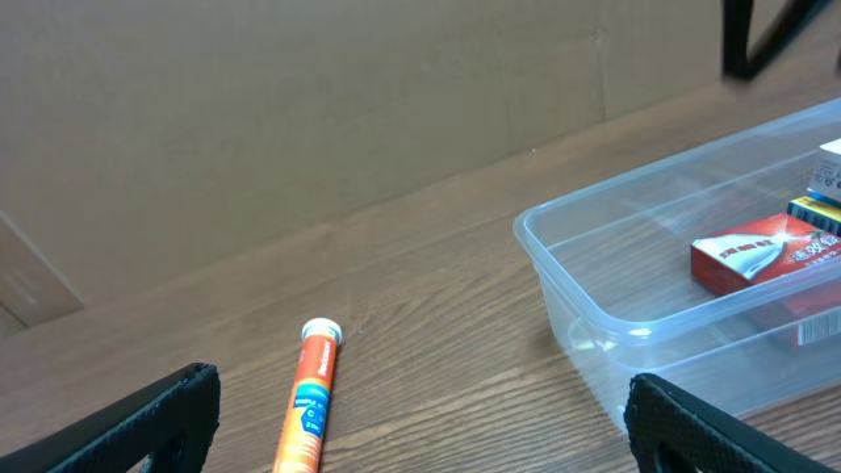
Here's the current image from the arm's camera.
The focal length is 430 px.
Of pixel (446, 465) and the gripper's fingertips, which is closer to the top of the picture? the gripper's fingertips
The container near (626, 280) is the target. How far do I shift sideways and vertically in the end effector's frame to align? 0.164 m right; 0.109 m down
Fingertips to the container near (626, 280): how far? 0.298 m
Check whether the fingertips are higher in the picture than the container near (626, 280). no
